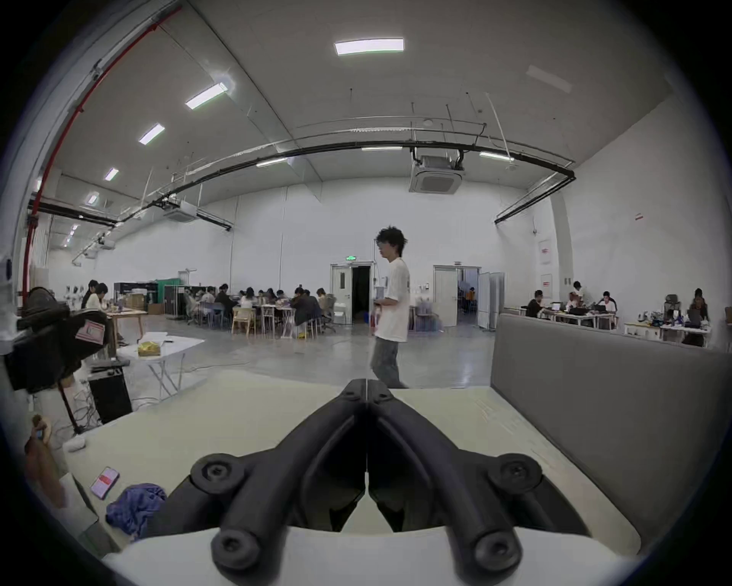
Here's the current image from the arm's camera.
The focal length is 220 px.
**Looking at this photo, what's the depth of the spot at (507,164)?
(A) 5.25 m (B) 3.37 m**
(A)

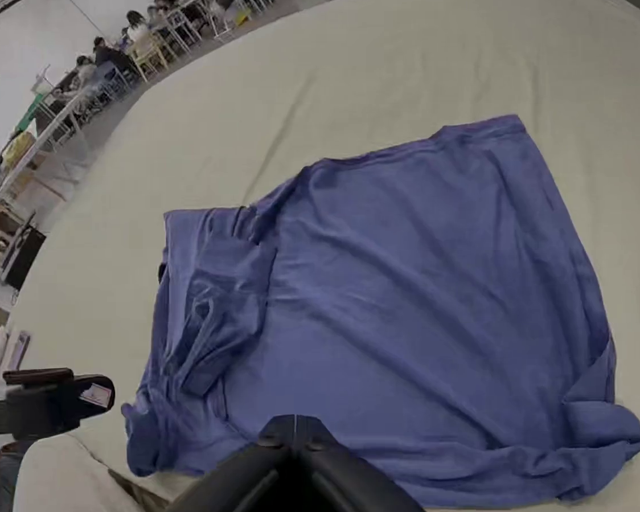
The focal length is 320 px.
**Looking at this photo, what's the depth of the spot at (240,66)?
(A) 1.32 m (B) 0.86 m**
(B)

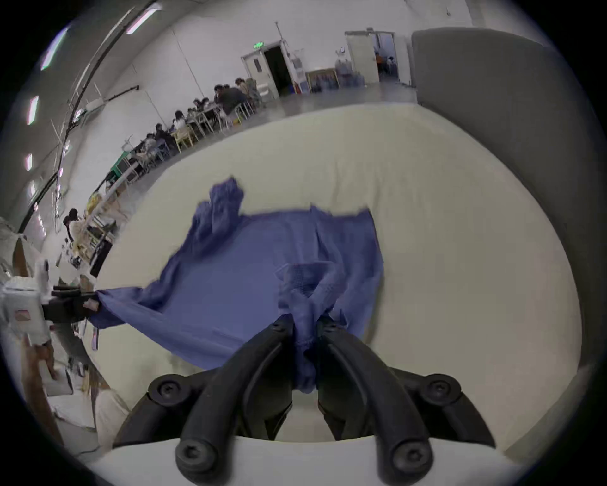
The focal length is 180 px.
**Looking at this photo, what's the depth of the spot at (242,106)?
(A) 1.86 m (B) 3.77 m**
(B)

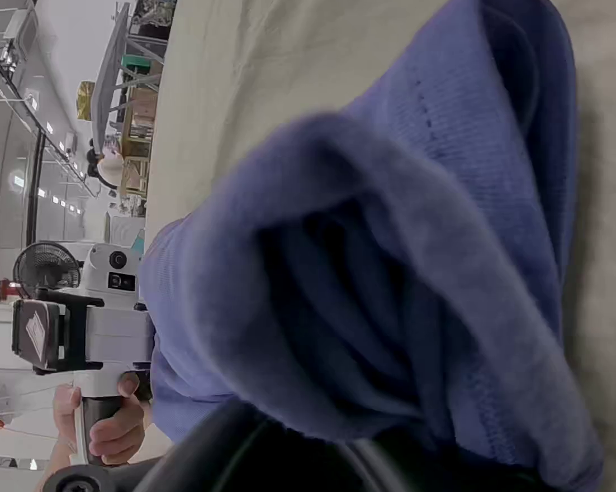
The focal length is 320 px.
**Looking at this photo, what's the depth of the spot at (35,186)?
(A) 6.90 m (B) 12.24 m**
(A)

